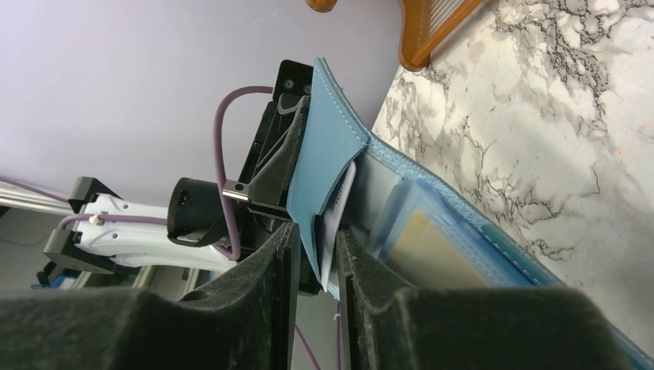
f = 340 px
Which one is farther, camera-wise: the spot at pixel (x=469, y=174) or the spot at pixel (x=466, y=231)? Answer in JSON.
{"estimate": "spot at pixel (x=469, y=174)"}
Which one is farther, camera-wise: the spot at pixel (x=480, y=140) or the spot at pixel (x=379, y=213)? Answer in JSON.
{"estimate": "spot at pixel (x=480, y=140)"}
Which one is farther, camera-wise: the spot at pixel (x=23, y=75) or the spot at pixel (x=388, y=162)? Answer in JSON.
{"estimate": "spot at pixel (x=23, y=75)"}
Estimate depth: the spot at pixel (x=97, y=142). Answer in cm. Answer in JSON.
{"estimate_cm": 65.5}
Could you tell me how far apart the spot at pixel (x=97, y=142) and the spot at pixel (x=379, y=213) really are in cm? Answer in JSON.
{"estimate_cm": 71.8}
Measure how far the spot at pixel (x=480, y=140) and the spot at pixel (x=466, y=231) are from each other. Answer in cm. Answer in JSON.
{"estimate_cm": 23.8}
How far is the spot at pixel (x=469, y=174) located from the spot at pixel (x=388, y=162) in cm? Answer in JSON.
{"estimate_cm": 22.0}
